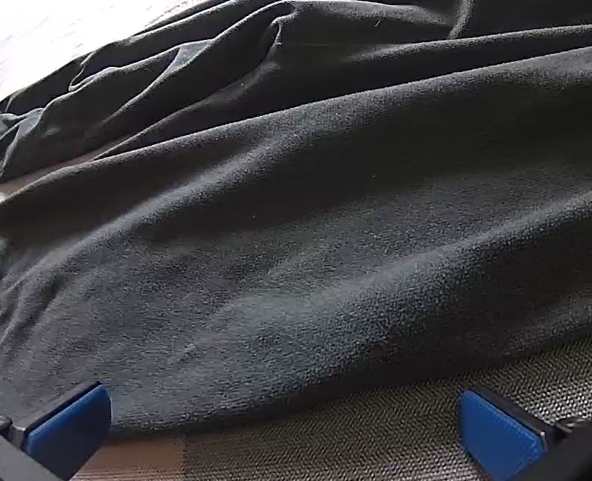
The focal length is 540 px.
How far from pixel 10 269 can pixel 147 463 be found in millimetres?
169

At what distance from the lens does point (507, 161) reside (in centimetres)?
19.0

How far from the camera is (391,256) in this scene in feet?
0.62

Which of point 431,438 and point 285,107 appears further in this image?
point 285,107

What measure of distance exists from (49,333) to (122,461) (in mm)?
83

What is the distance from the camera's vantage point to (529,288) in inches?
6.20

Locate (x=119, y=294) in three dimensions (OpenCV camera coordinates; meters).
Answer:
(-0.079, 0.023, 0.233)

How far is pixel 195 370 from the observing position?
7.60 inches

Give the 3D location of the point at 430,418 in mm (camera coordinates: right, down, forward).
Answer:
(41, 54, 155)

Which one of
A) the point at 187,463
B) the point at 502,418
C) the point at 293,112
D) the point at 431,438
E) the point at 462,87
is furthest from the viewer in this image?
the point at 293,112

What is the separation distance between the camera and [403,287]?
0.17 m

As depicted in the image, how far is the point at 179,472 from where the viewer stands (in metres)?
0.18

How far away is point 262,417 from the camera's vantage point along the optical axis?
0.17m

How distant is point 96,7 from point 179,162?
0.44m

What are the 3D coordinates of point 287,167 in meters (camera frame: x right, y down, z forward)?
(-0.004, -0.031, 0.232)

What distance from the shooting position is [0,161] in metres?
0.39

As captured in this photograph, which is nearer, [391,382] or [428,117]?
[391,382]

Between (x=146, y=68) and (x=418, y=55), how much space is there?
179 mm

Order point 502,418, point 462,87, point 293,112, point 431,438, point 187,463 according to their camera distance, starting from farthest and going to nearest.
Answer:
point 293,112
point 462,87
point 187,463
point 431,438
point 502,418

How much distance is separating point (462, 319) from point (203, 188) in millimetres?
134

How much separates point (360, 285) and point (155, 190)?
0.417 ft

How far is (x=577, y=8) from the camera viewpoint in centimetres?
21.9

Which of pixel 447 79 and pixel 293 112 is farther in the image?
pixel 293 112
